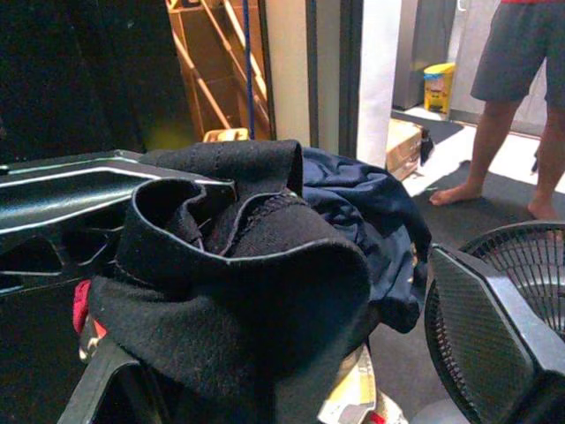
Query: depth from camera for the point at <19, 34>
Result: 400 millimetres
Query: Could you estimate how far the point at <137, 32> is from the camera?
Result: 486 millimetres
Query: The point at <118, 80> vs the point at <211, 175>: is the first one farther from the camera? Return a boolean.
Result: True
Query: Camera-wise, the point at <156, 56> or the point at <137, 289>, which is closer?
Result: The point at <137, 289>
